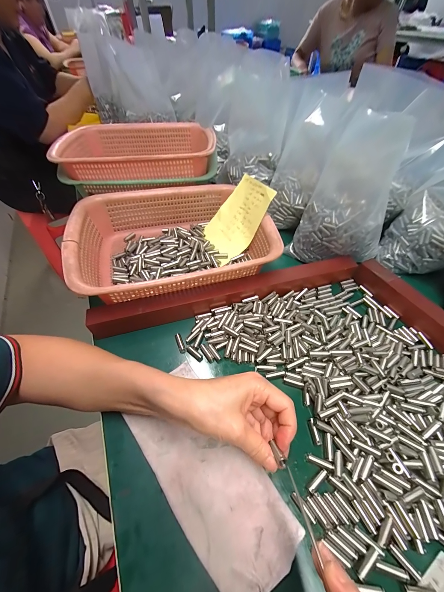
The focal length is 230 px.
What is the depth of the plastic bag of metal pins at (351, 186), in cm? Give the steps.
Endpoints: (371, 110), (327, 259)
Actual size ≈ 23.7 cm
Size in the image = √((371 - 327)² + (259 - 110)²) = 155 px
Distance = focal length × actual size / size in the image = 230 × 23.7 / 155 = 35.2 cm
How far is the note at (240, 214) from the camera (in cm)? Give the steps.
Endpoints: (276, 191), (220, 265)
Actual size ≈ 16.6 cm
Size in the image = √((276 - 220)² + (265 - 191)²) = 93 px
Distance = focal length × actual size / size in the image = 230 × 16.6 / 93 = 41.1 cm
